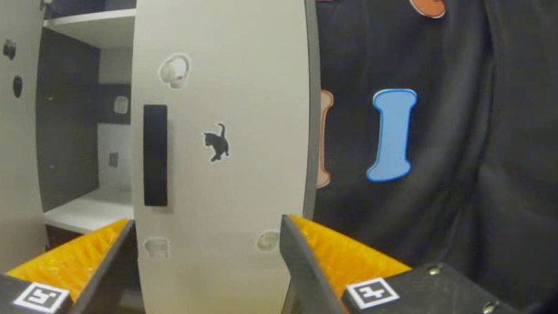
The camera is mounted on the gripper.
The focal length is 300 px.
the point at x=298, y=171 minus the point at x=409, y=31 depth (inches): -14
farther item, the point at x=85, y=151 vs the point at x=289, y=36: point at x=85, y=151
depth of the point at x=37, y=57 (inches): 14
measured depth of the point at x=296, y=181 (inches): 18
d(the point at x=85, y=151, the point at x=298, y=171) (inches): 21
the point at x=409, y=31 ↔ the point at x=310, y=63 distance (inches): 24
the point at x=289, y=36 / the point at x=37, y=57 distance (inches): 18
